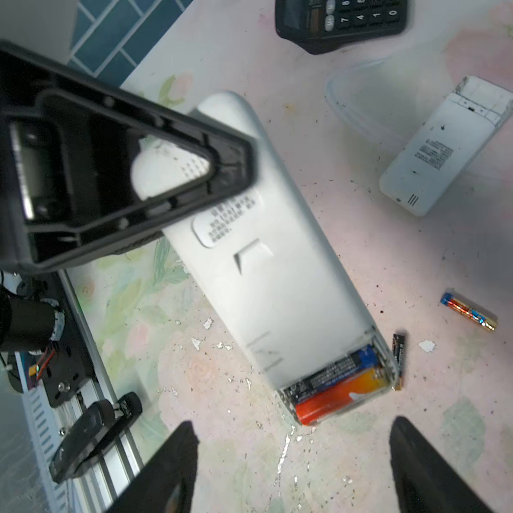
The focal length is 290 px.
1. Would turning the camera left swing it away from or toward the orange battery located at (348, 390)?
away from
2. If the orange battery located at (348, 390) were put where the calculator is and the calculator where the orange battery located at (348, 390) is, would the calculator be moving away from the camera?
no
